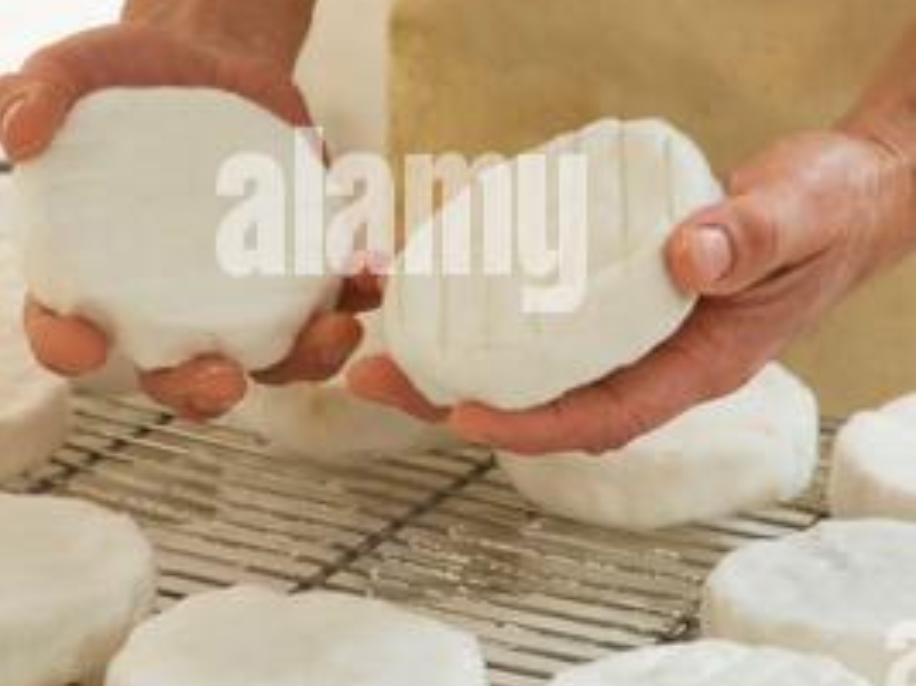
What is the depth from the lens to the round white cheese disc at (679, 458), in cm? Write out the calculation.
Edges: (525, 499), (817, 401)
Actual span parallel to the image plane ≈ 10.2 cm
Span in pixels = √((817 - 525)² + (499 - 401)²) = 308 px
Focal length ≈ 4090 px
Distance from the camera = focal length · actual span / span in pixels = 4090 · 10.2 / 308 = 135.4 cm
